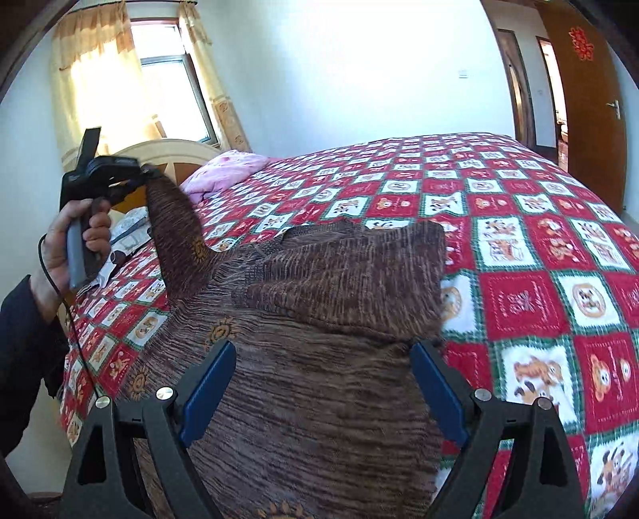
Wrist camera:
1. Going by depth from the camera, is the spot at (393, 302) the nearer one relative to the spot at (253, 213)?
yes
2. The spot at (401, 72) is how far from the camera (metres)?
1.36
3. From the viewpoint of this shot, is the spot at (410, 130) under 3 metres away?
yes
